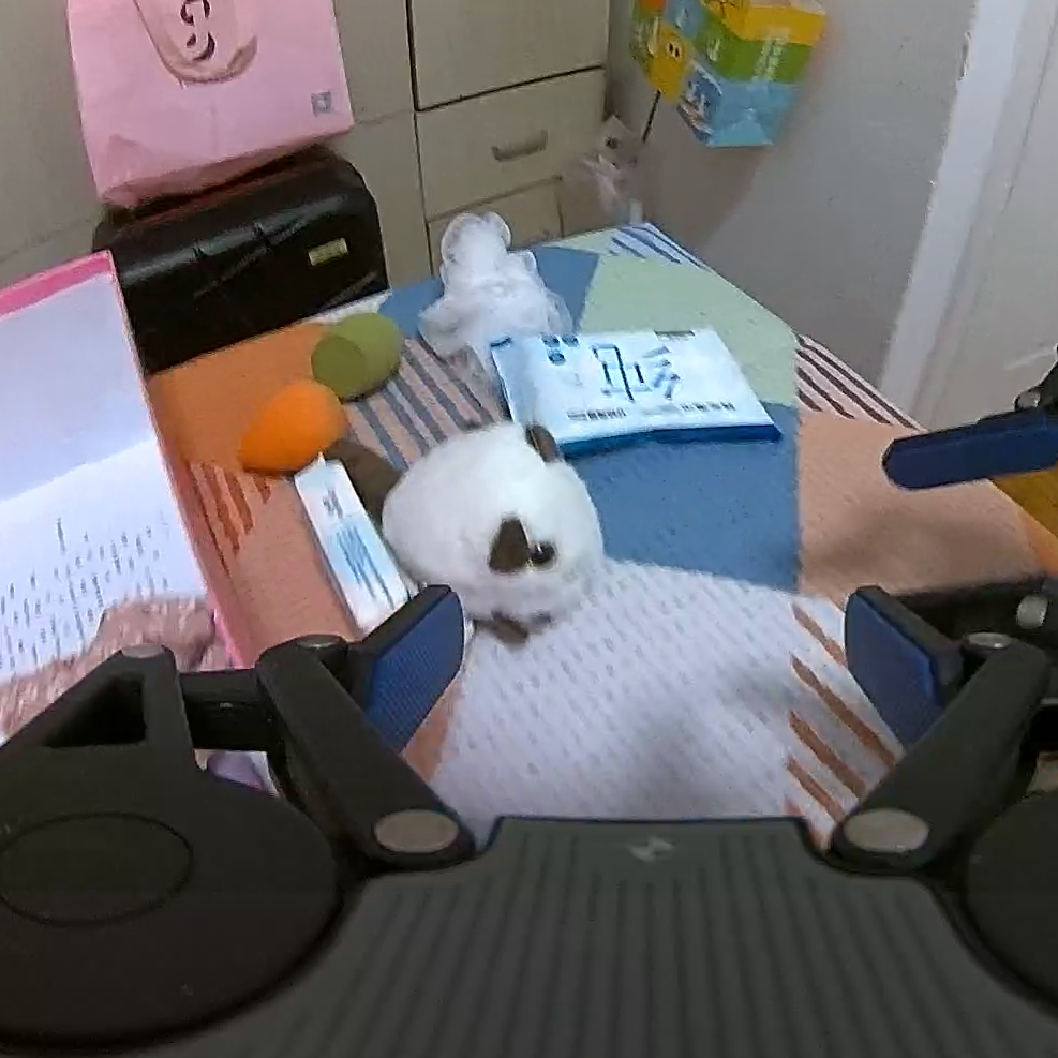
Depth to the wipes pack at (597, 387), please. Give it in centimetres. It's about 37 cm away.
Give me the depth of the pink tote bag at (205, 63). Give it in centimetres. 72 cm from the camera.
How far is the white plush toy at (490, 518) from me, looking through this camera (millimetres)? 258 mm or so.
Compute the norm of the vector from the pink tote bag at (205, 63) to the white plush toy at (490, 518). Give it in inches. It's about 30 in.
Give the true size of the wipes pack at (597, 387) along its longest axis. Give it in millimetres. It's 118 mm long.
